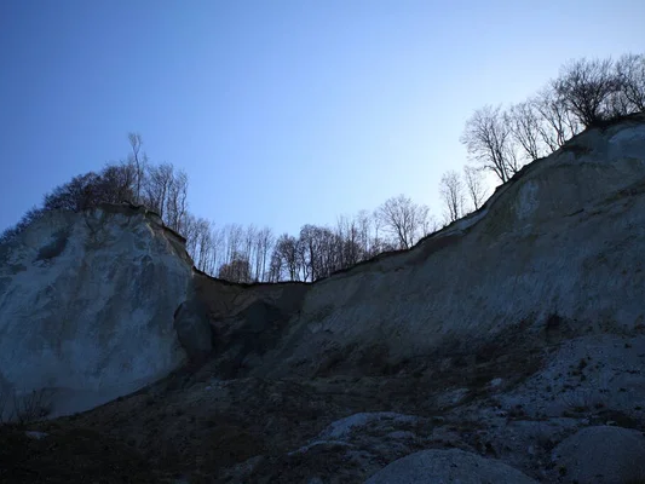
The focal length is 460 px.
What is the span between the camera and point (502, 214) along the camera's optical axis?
16.7 m

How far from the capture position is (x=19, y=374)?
18.8 m

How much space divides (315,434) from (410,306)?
7.75m

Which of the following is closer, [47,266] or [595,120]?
[595,120]

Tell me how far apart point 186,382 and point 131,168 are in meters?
24.5

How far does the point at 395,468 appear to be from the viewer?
20.7ft

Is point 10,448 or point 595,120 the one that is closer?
point 10,448

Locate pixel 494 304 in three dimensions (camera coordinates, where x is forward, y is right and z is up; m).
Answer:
(14.65, 5.39, -1.96)

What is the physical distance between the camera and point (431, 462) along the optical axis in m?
6.12

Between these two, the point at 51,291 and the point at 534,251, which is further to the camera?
the point at 51,291

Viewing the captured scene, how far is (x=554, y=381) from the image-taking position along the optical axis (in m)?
10.0

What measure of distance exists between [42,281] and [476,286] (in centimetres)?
1919

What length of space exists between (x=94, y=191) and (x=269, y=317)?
72.8 ft

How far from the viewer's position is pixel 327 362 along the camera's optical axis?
56.3ft

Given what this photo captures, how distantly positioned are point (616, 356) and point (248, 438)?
8.36m

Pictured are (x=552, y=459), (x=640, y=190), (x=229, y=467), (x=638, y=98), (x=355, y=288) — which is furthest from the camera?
(x=638, y=98)

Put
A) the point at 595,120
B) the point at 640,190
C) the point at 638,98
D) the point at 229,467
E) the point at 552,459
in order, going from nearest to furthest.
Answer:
the point at 552,459 < the point at 229,467 < the point at 640,190 < the point at 595,120 < the point at 638,98

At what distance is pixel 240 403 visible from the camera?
12927 millimetres

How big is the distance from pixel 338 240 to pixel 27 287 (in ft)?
90.2

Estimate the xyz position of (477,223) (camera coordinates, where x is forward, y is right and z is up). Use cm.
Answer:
(1731, 574, 69)

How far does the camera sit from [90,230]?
23.6 meters

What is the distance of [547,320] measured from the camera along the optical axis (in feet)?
42.2

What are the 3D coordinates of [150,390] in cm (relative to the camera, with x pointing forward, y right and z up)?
(1835, -688, -593)
